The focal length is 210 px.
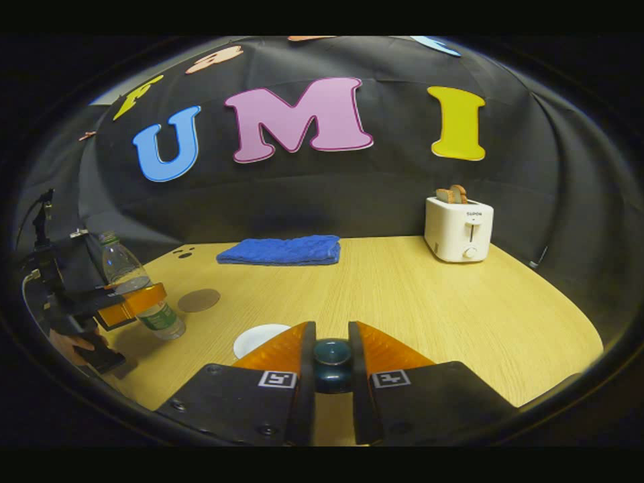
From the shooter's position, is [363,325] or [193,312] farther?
[193,312]

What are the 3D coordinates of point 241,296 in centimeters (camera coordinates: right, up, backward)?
(-15.7, -11.6, -35.6)

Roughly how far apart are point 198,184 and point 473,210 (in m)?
0.73

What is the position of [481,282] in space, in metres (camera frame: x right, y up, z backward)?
(0.317, -0.083, -0.298)

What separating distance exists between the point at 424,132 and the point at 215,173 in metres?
0.58

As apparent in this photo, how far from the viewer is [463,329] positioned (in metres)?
0.20

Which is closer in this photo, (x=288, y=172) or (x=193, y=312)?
(x=193, y=312)

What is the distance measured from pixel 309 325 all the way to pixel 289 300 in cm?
21.8

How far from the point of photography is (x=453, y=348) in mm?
175

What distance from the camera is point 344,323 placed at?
0.27m

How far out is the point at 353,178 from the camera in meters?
0.49

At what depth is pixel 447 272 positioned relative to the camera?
14.14 inches

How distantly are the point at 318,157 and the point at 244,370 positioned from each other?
50.0 cm

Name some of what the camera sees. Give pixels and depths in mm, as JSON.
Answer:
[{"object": "teacup lid", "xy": [331, 365], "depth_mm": 90}, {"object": "coaster", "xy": [199, 299], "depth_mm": 341}]

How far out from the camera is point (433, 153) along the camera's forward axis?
16.22 inches

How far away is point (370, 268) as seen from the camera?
0.42 m

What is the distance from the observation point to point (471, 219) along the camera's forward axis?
323 mm
